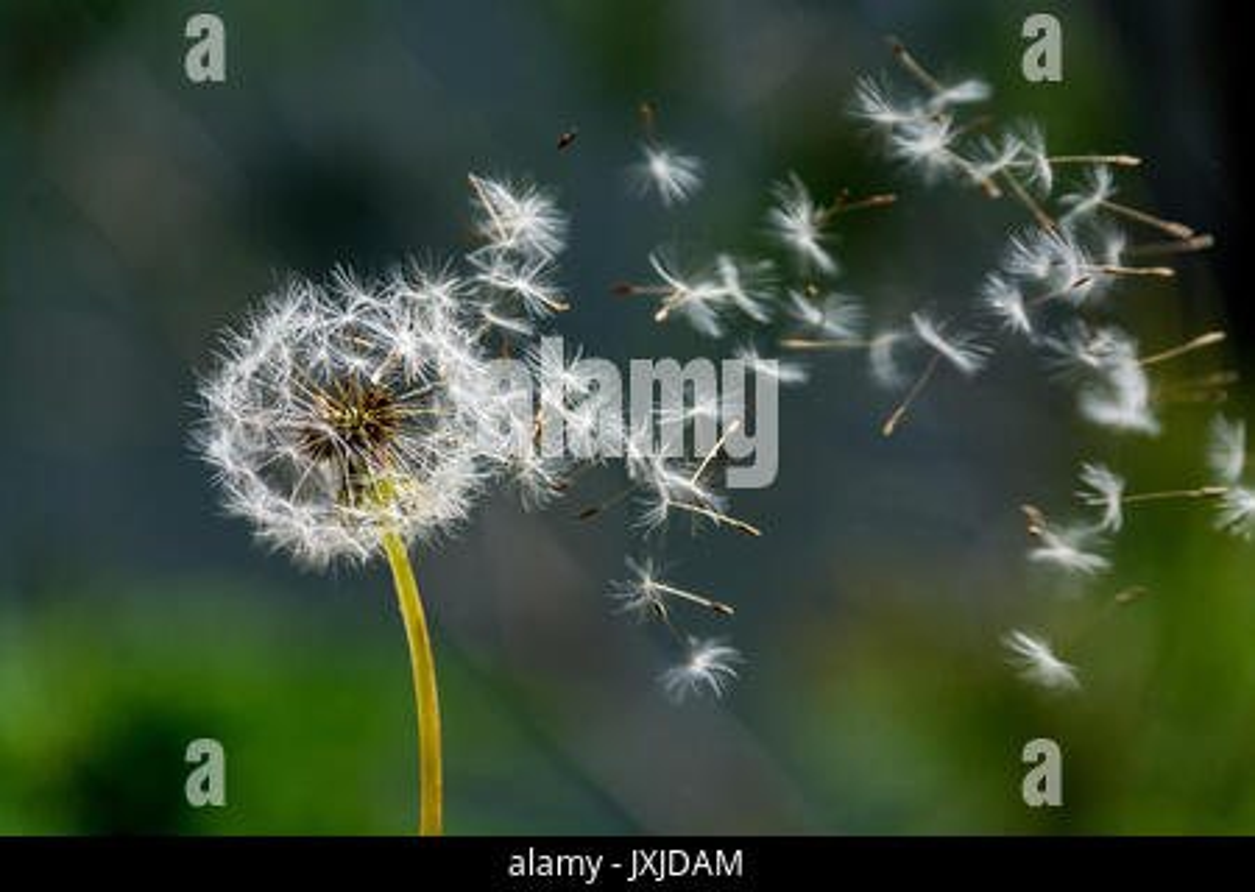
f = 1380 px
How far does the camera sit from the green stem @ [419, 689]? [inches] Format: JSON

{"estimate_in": 6.6}

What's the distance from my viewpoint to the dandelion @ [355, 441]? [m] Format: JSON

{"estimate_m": 0.176}

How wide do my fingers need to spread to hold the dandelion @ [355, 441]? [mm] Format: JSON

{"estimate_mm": 38}

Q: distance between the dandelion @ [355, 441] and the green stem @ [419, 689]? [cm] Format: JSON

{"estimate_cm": 3.3}

